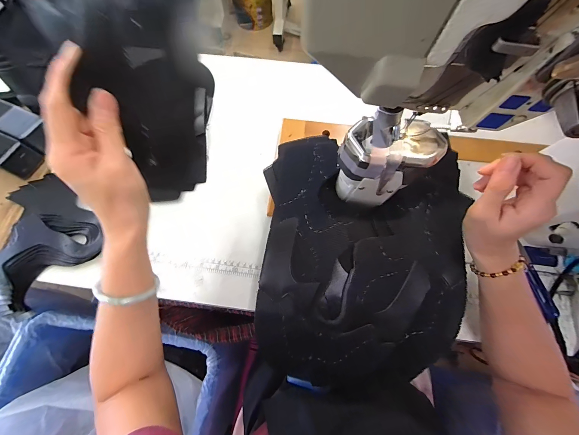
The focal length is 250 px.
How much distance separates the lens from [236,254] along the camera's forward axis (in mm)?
414

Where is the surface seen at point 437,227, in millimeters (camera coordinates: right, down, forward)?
(198, 13, 336)

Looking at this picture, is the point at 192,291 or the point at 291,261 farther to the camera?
the point at 192,291

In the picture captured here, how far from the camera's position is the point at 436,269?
32.3cm

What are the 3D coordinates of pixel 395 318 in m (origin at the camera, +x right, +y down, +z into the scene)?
(0.131, 0.125, 0.311)

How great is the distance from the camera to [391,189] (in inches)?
12.51

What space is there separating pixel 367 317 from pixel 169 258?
1.038ft

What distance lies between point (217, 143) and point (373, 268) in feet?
1.208

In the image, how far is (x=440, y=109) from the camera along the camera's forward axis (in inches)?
7.22

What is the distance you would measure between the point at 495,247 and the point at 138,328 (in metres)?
0.403

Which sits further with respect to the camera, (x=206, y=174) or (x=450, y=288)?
(x=206, y=174)

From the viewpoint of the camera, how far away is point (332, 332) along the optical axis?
310 mm

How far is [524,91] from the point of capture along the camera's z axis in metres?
0.143

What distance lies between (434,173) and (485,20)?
299mm

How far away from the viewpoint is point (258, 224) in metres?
0.432

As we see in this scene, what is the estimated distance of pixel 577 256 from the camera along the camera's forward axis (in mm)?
405

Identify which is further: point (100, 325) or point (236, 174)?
point (236, 174)

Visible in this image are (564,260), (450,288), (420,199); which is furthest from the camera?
(564,260)

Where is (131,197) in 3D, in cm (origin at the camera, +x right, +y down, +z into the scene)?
(-14.0, -1.8, 22.3)

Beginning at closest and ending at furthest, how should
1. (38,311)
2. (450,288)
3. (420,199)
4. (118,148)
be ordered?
(118,148), (450,288), (420,199), (38,311)

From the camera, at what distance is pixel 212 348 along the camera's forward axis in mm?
523

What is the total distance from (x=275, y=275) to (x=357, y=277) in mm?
102

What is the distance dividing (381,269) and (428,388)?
0.344m
